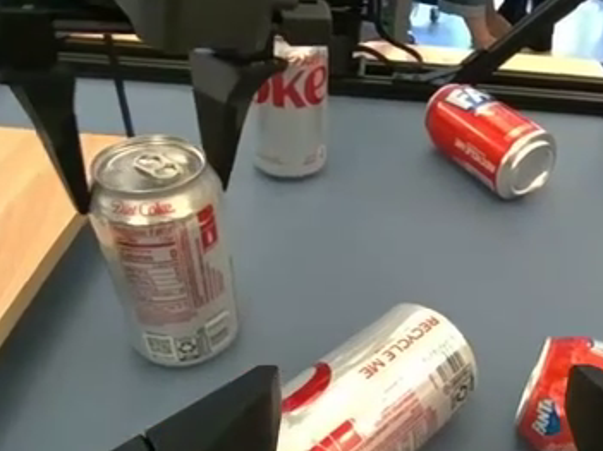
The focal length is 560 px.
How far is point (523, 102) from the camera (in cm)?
63.4
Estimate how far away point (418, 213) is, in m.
0.462
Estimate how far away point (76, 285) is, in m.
0.372
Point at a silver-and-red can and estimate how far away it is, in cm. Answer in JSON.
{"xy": [377, 396], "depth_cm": 24.9}
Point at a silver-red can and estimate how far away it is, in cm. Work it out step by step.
Location: (483, 134)
Edges: (433, 95), (545, 180)
Span in the image = sqrt((545 - 433)**2 + (180 - 95)**2) = 141 px
True span ~ 12.9 cm
Depth = focal length * true span / span in the image = 560 * 12.9 / 141 = 51.2 cm
